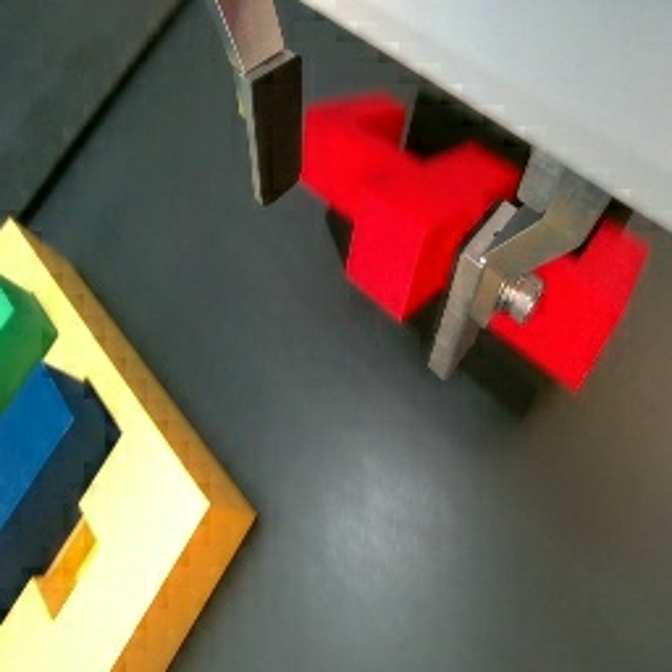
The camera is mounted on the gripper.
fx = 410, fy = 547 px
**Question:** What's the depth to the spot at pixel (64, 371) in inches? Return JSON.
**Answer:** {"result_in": 9.1}

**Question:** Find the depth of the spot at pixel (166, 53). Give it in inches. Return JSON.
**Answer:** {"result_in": 14.7}

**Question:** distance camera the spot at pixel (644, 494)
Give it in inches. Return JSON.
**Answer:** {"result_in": 7.3}

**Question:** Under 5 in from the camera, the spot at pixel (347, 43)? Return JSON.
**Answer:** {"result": false}

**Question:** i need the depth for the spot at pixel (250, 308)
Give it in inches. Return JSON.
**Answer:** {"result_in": 10.7}

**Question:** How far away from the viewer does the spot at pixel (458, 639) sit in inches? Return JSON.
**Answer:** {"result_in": 7.4}

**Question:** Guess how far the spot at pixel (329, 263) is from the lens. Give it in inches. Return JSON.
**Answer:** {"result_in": 10.4}

